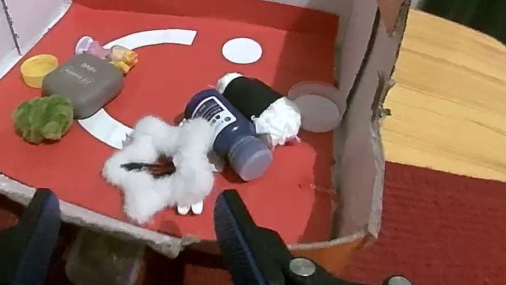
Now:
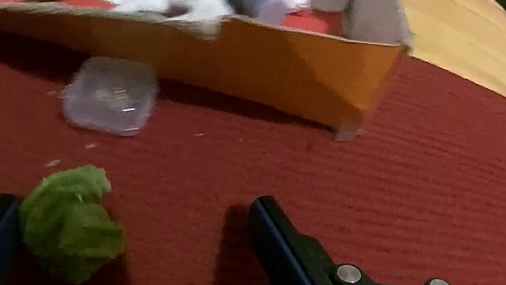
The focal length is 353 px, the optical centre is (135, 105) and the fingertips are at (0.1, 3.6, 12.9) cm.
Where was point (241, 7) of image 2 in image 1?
[227, 158]
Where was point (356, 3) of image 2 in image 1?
[349, 122]
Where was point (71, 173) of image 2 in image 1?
out of view
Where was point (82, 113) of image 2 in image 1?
[79, 277]
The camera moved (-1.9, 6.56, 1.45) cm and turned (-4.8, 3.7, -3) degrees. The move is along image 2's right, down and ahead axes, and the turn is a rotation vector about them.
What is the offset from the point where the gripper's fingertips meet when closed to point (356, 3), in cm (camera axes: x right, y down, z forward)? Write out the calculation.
Same point in image 1: (349, 122)
Lens distortion: too large to triangulate
Estimated depth ≈ 18.2 cm
Right of the camera ≈ 13.8 cm
Down from the camera ≈ -6.4 cm
Offset = (right, down, depth) − fingertips = (13.8, -6.4, 18.2) − (0.1, 3.6, 12.9) = (13.7, -10.0, 5.3) cm
Would closing now pinch that exact spot? no
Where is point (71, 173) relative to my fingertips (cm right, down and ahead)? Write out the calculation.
Same point in image 1: out of view, so can't triangulate
Estimated depth ≈ 11.6 cm
Right of the camera = (x − centre x) × depth ÷ focal length = (71 − 135) × 11.6 ÷ 353 = -2.1 cm
Down from the camera = (y − centre y) × depth ÷ focal length = (173 − 105) × 11.6 ÷ 353 = 2.2 cm
Offset = (right, down, depth) − fingertips = (-2.1, 2.2, 11.6) − (0.1, 3.6, 12.9) = (-2.2, -1.4, -1.3) cm
Would closing now pinch that exact spot? maybe
